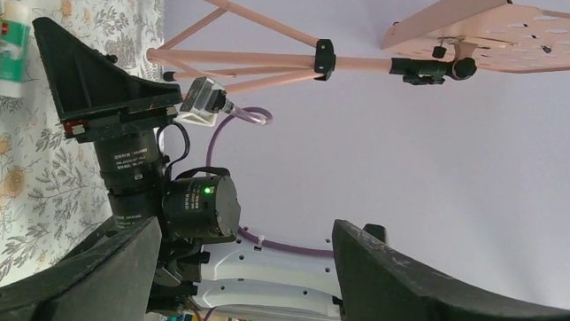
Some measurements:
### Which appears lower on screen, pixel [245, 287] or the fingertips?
Pixel [245, 287].

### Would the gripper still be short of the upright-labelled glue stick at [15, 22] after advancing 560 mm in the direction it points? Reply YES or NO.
NO.

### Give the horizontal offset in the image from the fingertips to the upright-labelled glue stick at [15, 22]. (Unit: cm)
19.6 left

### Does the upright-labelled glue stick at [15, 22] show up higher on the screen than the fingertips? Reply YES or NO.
YES.

